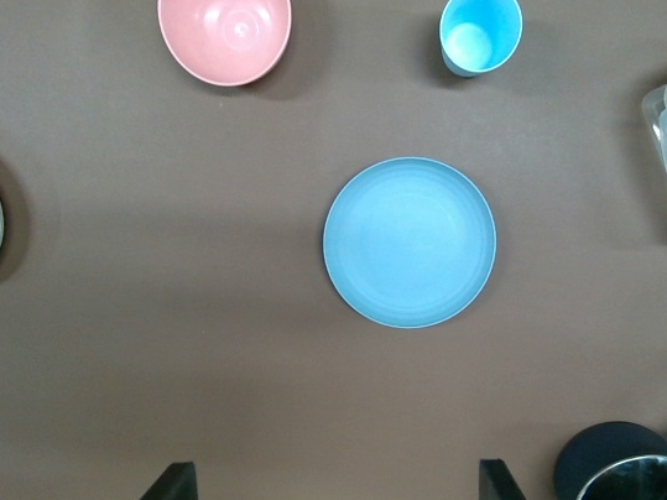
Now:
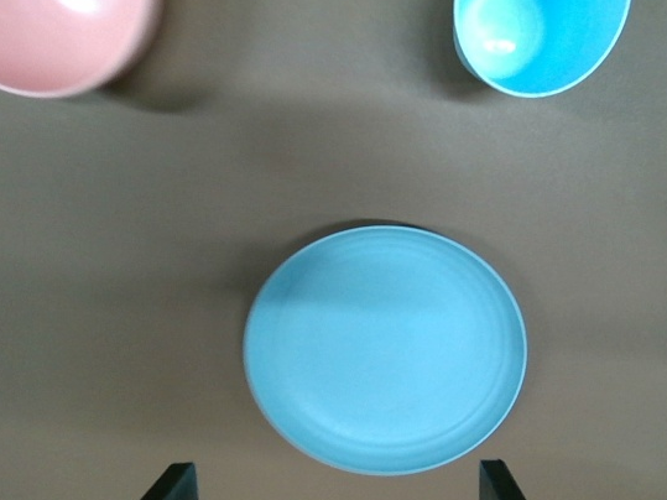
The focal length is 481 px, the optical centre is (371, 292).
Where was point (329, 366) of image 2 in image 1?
[373, 256]
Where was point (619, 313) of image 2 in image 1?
[552, 215]
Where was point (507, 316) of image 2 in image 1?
[482, 216]
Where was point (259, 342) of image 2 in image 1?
[330, 237]
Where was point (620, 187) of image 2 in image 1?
[544, 135]
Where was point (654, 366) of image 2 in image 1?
[579, 251]
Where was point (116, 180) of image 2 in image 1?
[249, 140]
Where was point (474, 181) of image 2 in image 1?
[458, 134]
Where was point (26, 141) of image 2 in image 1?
[199, 119]
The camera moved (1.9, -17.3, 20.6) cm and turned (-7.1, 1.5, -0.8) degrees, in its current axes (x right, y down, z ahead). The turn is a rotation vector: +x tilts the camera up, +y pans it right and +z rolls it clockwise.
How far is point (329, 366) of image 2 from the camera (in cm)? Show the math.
In image 1: (373, 256)
Lens distortion: small
Corrected for the turn = (373, 256) rotated by (7.1, -1.5, 0.8) degrees = (361, 195)
Disparity in y = 195 − 366 = -171 px
Pixels from centre = 195 − 292 = -97 px
Depth = (focal length × move down − pixels from centre × move ahead) ÷ disparity = (481 × (-17.3) − (-97) × 20.6) ÷ (-171) = (-8321.3 − (-1998.2)) ÷ (-171) = -6323.1 ÷ (-171) = 37.0 cm
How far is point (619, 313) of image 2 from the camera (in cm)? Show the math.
In image 1: (552, 215)
Lens distortion: small
Corrected for the turn = (552, 215) rotated by (7.1, -1.5, 0.8) degrees = (544, 156)
Disparity in y = 156 − 313 = -157 px
Pixels from centre = 156 − 292 = -136 px
Depth = (focal length × move down − pixels from centre × move ahead) ÷ disparity = (481 × (-17.3) − (-136) × 20.6) ÷ (-157) = (-8321.3 − (-2801.6)) ÷ (-157) = -5519.7 ÷ (-157) = 35.2 cm
